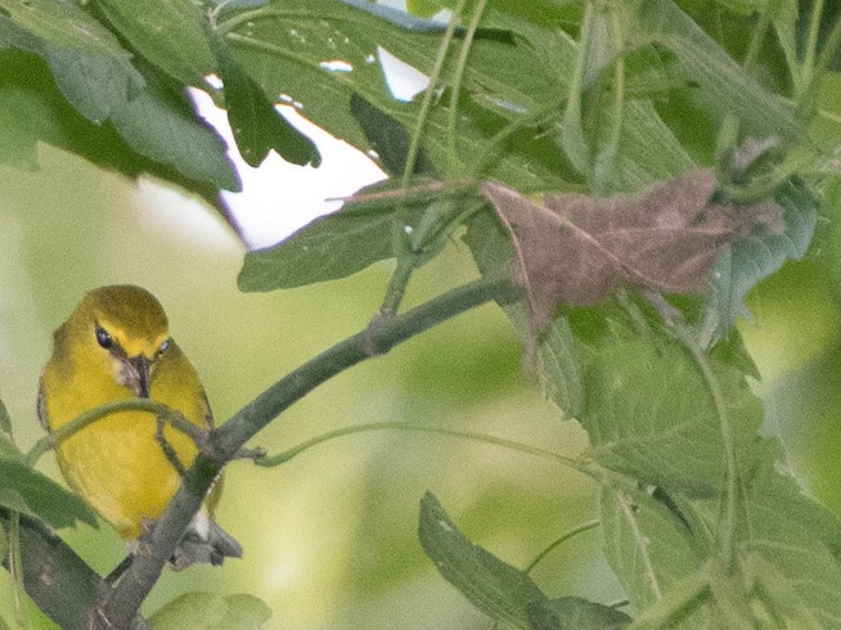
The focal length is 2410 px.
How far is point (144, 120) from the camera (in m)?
0.935
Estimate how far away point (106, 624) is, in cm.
75.9
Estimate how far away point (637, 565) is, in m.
0.771
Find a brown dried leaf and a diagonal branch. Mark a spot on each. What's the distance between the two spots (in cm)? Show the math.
Brown dried leaf: at (621, 241), depth: about 58.8 cm
Diagonal branch: at (248, 428), depth: about 63.3 cm
Difference in the image plane: about 10.1 cm
Depth difference = 63.3 - 58.8 = 4.5 cm
Straight-line distance = sqrt(difference in the image plane^2 + depth difference^2) = sqrt(10.1^2 + 4.5^2) = 11.1 cm
